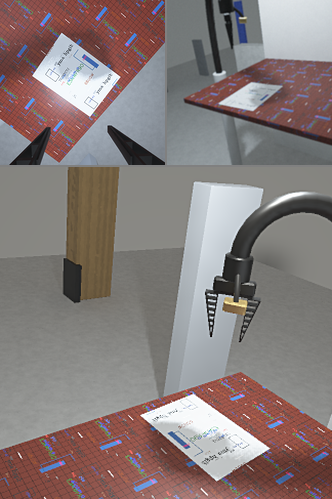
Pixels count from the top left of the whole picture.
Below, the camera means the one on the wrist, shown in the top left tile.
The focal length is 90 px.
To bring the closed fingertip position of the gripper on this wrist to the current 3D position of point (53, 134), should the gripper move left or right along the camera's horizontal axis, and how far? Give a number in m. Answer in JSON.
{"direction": "left", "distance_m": 0.123}

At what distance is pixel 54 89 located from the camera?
0.356 meters

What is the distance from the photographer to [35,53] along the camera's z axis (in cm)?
33.4

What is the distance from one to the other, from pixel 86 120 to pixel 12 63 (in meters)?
0.388

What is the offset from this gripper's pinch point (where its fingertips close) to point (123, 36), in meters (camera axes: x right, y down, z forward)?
(0.165, -0.241, 0.260)

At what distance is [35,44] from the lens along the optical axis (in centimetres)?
33.2

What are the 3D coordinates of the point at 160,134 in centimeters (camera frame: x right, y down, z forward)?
(111.6, 75.3, 142.2)

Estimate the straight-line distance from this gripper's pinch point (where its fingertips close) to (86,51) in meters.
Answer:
0.309

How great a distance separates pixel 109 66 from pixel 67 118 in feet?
0.911

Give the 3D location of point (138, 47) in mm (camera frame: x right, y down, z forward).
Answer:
(219, -139, 381)

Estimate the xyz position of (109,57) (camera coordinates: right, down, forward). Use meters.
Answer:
(0.107, -0.099, 0.371)

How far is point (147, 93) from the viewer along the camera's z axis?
134.6cm

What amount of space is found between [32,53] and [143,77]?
4.673 feet

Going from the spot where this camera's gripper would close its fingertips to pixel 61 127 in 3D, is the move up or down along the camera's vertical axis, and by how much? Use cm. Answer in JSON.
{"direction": "down", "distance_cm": 13.4}

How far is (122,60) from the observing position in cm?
37.8

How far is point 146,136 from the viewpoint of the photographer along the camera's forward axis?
140.1 centimetres

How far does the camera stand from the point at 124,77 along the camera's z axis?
1.263 feet

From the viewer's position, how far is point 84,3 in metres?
0.342

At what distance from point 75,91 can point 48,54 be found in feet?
0.609

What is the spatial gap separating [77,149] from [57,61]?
4.716 ft

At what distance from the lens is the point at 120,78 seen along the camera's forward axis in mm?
383

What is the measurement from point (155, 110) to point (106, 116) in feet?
2.301
